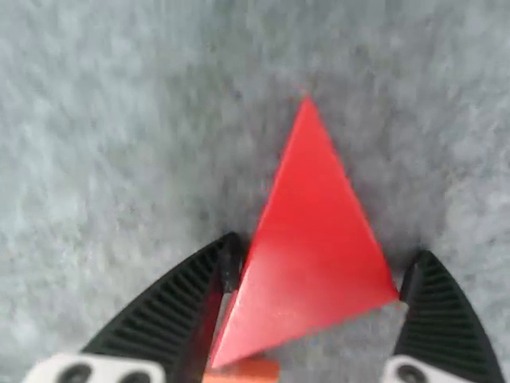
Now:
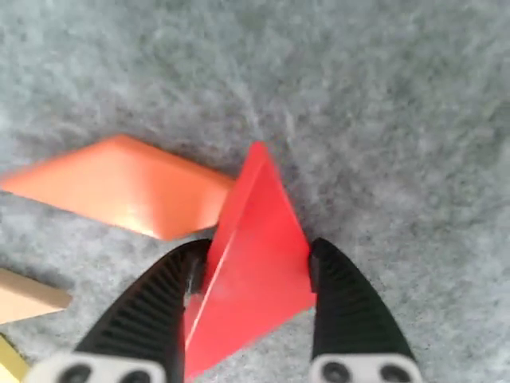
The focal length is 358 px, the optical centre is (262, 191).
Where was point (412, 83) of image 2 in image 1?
[341, 350]
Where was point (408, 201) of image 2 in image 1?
out of view
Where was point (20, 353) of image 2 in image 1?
out of view
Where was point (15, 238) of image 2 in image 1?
out of view
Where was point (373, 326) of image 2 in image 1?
on the gripper
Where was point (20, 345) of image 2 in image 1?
out of view
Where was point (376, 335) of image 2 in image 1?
on the gripper
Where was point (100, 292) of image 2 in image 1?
out of view
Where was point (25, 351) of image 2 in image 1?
out of view
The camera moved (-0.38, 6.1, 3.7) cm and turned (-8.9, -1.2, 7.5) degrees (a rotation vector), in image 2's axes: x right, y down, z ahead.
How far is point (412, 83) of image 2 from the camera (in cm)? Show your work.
Match in image 1: (341, 350)
Lens distortion: small
Without the rotation = (341, 350) rotated by (8.9, 1.2, -7.5) degrees = (360, 277)
Disparity in y = 277 − 83 = 194 px
Pixels from centre = 277 − 191 = 86 px
Depth = (focal length × move down − pixels from centre × move ahead) / disparity = (358 × 6.1 − 86 × 3.7) / 194 = (2183.8 − 318.2) / 194 = 1865.6 / 194 = 9.6 cm
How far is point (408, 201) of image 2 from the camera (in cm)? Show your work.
Match in image 1: out of view, so can't triangulate
Depth by eye ≈ 11.8 cm
